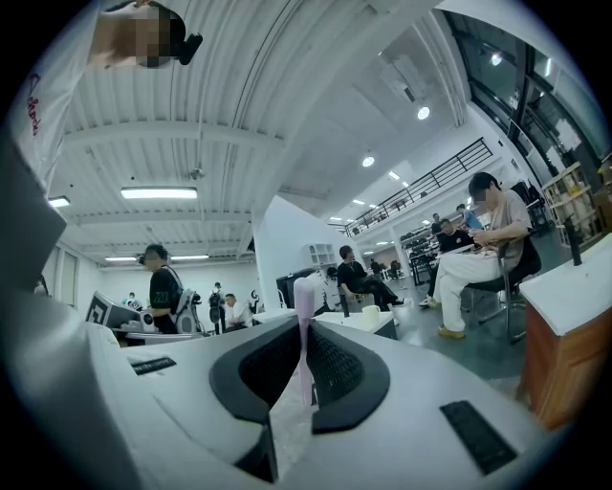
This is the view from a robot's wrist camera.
Along the viewing direction, how far away is the pale cup located at x=370, y=313? No need to be exact. Tell me briefly.
Depth: 2 feet.

camera to the surface at x=417, y=282 distance pls
No need to be exact. Answer in a sentence.
The depth is 10 feet.

What's the z-distance of the surface at x=305, y=264 from the camera? No need to be exact. Tell me briefly.
Depth: 12 feet.

Where along the depth axis is the surface at x=373, y=138, counting from the camera? No need to be exact. Tell me briefly.
Around 16 feet.

distance the pale cup located at x=370, y=313 and the surface at x=355, y=129
No need to be exact. Tell me briefly.
Around 20 feet, point to point.

Which of the surface at x=229, y=176 and the surface at x=355, y=129 is at the front, depth-wise? Answer in a sentence.
The closer one is the surface at x=229, y=176.

How much distance separates the camera from the surface at x=429, y=273? No need to be exact. Tell me briefly.
Approximately 10 feet.

So how far away from us is the surface at x=372, y=140 in this picture? No need to be exact. Answer in a sentence.
The surface at x=372, y=140 sits about 16 feet away.

